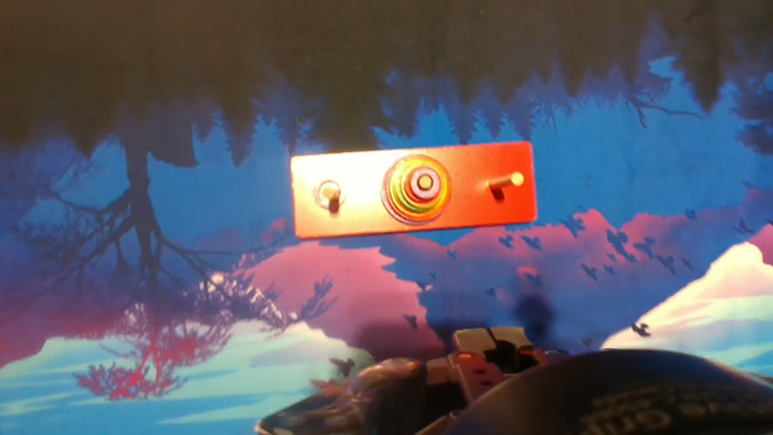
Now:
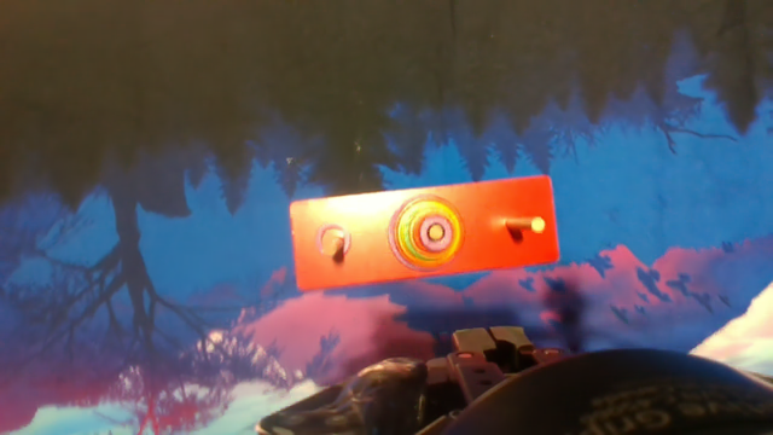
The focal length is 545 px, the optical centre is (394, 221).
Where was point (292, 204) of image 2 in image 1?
[293, 159]
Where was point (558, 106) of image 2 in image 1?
[540, 80]
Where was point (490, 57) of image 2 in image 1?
[480, 32]
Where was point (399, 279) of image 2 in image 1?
[389, 232]
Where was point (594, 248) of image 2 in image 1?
[568, 210]
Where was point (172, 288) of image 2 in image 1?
[177, 232]
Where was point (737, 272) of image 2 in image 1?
[698, 238]
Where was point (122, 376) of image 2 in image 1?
[127, 312]
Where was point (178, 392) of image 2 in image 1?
[179, 328]
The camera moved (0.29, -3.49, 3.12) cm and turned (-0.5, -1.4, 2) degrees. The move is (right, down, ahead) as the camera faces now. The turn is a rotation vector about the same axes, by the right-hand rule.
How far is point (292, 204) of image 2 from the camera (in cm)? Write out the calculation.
Match in image 1: (293, 159)
Lens distortion: small
Corrected for the turn = (293, 159) rotated by (0.5, 1.4, -2) degrees = (304, 158)
Disparity in y = 158 - 204 = -46 px
Pixels from centre = 158 - 221 = -63 px
Depth = (focal length * move down - pixels from centre * move ahead) / disparity = (545 * (-3.49) - (-63) * 3.12) / (-46) = (-1902.05 - (-196.56)) / (-46) = -1705.49 / (-46) = 37.1 cm
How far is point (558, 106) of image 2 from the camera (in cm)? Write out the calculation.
Match in image 1: (540, 80)
Lens distortion: small
Corrected for the turn = (540, 80) rotated by (0.5, 1.4, -2) degrees = (550, 69)
Disparity in y = 69 - 106 = -37 px
Pixels from centre = 69 - 221 = -152 px
Depth = (focal length * move down - pixels from centre * move ahead) / disparity = (545 * (-3.49) - (-152) * 3.12) / (-37) = (-1902.05 - (-474.24)) / (-37) = -1427.81 / (-37) = 38.6 cm
